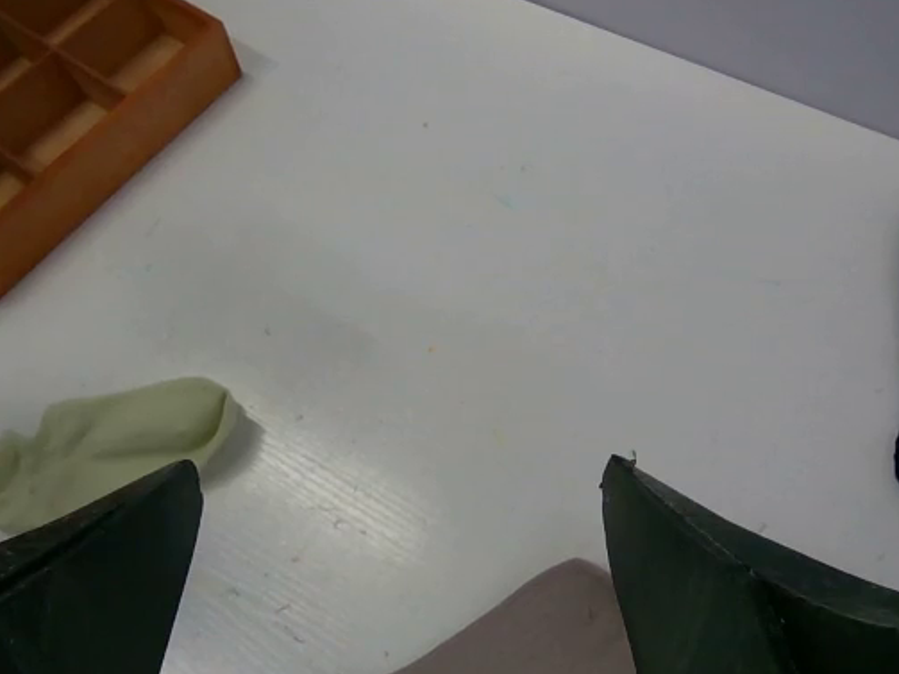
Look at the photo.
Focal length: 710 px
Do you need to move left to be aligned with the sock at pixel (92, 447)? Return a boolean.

True

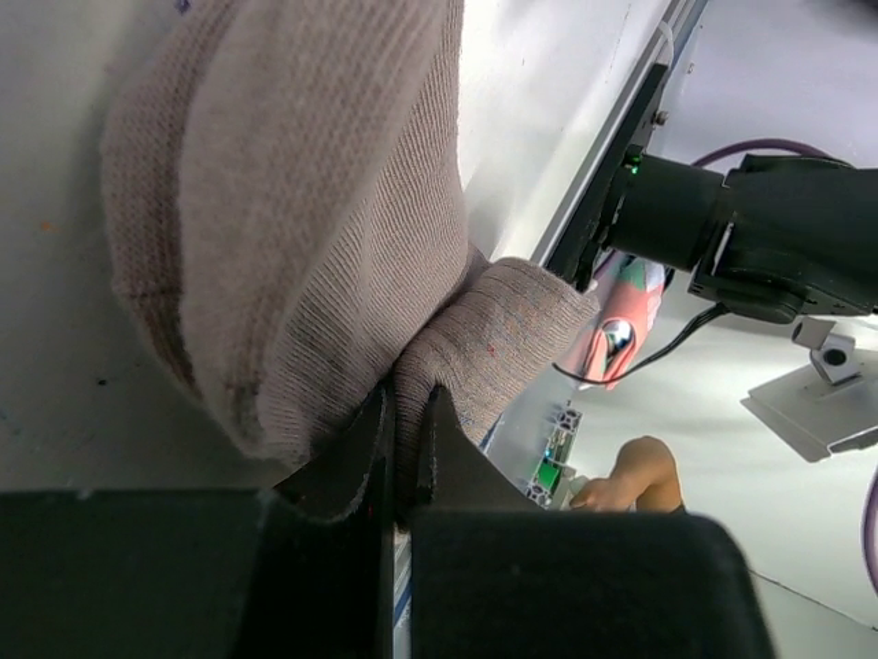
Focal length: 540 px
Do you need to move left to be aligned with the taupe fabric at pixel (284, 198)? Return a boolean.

True

